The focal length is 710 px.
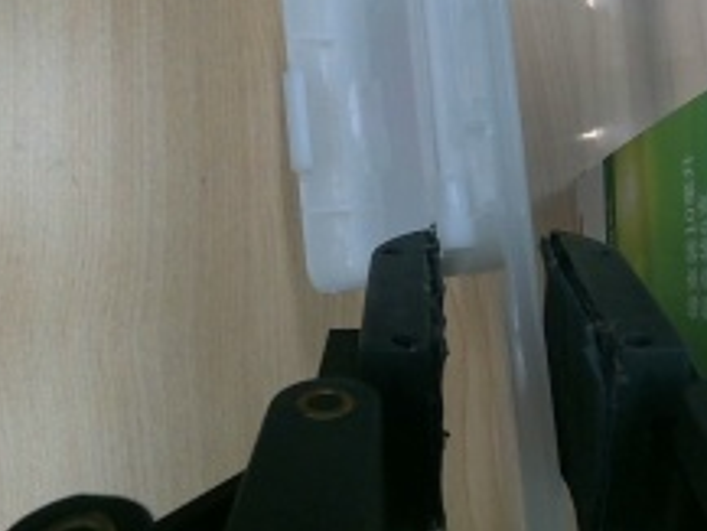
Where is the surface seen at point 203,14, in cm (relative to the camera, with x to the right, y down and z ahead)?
(-4.1, -6.9, 19.8)

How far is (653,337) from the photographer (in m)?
0.073

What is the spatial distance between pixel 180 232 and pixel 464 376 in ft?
0.280

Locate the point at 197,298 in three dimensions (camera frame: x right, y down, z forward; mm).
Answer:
(-41, 9, 196)

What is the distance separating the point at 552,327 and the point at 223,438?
126 millimetres

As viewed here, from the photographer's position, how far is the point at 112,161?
0.199 m

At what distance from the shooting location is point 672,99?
0.606ft

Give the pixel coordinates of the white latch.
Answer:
[392,102]

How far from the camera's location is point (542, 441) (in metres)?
0.090

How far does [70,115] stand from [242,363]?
0.083m

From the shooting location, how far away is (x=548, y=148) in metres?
0.188

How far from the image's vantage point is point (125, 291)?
19.7 cm

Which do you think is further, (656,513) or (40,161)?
(40,161)

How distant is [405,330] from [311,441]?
1.9 cm

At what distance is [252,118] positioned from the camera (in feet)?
0.643

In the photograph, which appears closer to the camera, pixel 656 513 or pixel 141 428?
pixel 656 513

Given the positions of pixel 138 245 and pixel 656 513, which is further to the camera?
pixel 138 245

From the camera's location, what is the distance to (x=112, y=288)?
0.198 meters
